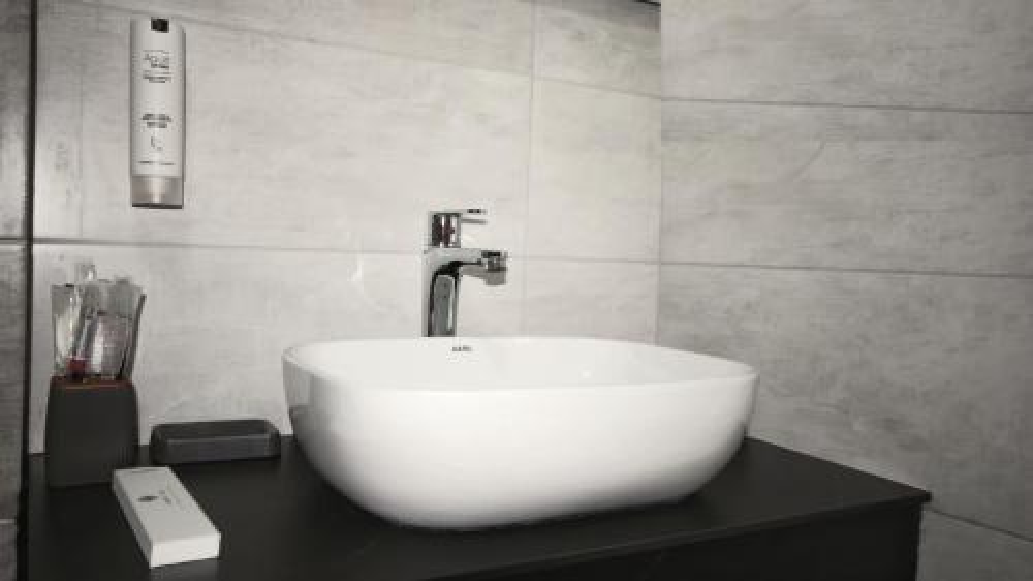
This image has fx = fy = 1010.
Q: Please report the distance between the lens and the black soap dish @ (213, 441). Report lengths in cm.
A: 105.4cm
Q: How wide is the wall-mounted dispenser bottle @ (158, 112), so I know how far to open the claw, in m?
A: 0.057m
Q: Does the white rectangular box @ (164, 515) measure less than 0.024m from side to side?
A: No
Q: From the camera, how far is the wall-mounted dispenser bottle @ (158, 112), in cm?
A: 106.1cm
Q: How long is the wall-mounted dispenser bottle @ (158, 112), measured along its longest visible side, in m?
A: 0.196m
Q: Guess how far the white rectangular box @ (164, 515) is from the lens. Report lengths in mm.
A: 855mm
